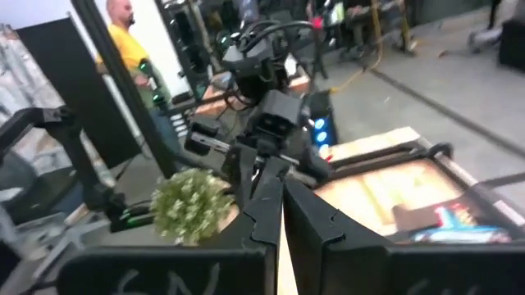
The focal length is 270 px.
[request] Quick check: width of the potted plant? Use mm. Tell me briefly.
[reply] The physical width of the potted plant comes out to 167 mm.
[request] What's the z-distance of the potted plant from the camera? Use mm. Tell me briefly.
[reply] The estimated depth of the potted plant from the camera is 578 mm.
